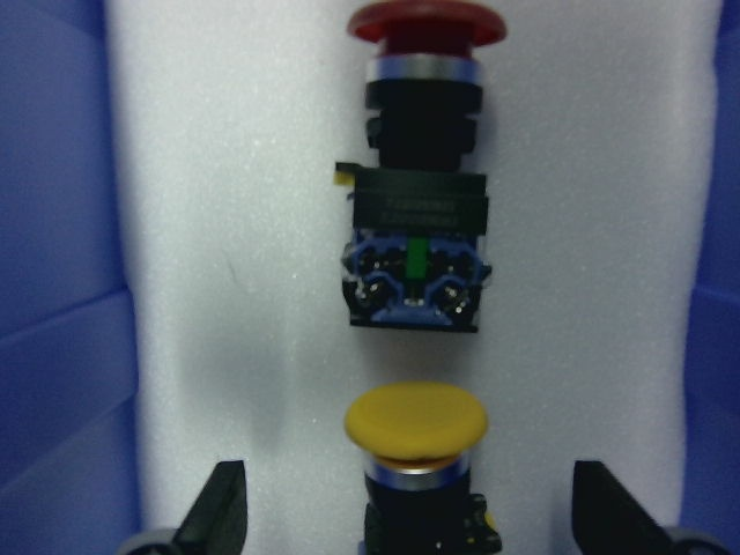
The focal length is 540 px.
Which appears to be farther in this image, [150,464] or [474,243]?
[150,464]

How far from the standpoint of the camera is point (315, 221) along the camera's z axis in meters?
0.158

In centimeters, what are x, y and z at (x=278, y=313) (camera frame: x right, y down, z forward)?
(-2.9, 1.0, 16.2)

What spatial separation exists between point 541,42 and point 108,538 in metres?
0.186

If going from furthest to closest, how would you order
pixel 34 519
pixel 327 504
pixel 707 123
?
pixel 327 504 > pixel 707 123 > pixel 34 519

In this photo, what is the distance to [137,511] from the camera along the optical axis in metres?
0.168

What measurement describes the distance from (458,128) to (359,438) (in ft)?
0.271

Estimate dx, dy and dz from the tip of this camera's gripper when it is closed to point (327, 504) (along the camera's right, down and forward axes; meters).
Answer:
(-0.027, 0.015, 0.011)

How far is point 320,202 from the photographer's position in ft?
0.515

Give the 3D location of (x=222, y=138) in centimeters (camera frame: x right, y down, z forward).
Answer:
(-4.3, -4.1, 15.4)

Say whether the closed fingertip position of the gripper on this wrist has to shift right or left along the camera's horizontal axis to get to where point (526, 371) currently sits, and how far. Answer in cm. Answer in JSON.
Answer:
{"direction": "right", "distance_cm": 3.5}

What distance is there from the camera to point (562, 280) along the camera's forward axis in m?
0.160

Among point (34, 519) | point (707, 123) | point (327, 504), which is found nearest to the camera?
point (34, 519)

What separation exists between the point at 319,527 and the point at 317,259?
0.087 meters

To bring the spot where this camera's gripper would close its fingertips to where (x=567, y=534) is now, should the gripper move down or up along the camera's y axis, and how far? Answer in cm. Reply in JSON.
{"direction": "down", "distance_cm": 2.5}

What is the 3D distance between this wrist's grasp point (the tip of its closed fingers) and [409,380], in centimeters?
2.7

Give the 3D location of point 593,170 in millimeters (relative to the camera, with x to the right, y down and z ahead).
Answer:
(64, -32, 155)

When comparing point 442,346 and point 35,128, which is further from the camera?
point 442,346

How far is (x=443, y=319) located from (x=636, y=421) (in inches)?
3.17

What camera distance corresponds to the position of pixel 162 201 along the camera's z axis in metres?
0.157

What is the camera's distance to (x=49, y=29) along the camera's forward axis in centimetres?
12.7

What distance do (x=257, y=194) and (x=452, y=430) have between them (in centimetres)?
8.6

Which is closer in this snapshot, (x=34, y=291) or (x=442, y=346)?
(x=34, y=291)

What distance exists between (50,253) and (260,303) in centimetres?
5.7

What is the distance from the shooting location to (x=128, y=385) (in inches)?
6.28

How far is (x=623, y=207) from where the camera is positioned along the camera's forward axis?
15.6 cm

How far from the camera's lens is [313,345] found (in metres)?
0.164
